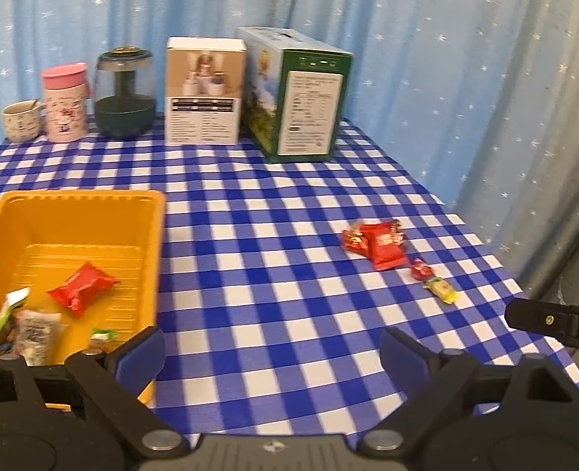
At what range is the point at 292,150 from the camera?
25.63 inches

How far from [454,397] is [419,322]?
0.373 meters

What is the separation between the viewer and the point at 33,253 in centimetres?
39.2

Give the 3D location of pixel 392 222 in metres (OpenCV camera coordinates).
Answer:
(0.143, -0.018, 0.509)

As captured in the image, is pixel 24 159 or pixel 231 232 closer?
pixel 231 232

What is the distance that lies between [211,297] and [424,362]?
0.330m

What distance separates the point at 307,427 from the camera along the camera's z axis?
0.988 ft

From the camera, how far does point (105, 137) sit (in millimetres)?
655

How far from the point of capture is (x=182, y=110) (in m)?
0.630

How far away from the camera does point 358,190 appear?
624mm

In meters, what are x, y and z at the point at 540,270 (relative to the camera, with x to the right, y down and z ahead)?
(0.994, 0.136, 1.248)

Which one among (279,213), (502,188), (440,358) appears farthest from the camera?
(502,188)

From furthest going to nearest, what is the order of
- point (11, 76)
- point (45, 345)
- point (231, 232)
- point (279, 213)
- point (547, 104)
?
point (547, 104) → point (11, 76) → point (279, 213) → point (231, 232) → point (45, 345)

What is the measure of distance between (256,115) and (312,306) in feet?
1.337

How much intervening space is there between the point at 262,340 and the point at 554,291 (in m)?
1.352

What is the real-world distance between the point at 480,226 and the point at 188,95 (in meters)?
1.036

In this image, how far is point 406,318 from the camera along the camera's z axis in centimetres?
42.2

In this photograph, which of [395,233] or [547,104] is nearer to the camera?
[395,233]

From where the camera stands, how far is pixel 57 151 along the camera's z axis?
592mm

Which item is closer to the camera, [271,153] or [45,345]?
[45,345]

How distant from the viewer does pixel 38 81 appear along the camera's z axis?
840 millimetres

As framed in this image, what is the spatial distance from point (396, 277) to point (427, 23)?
2.345ft

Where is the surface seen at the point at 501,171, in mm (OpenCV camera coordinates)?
(672, -203, 1049)
